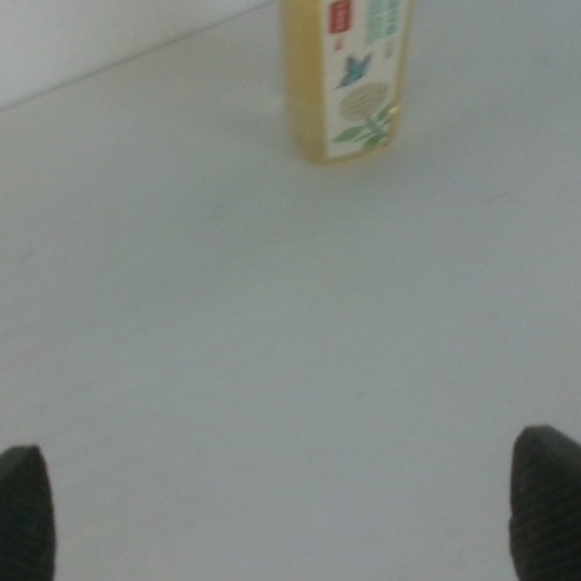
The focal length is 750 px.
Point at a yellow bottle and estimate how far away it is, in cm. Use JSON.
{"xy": [343, 34], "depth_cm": 35.8}
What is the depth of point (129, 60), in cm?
53.3
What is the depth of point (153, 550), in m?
0.354
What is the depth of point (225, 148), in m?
0.488
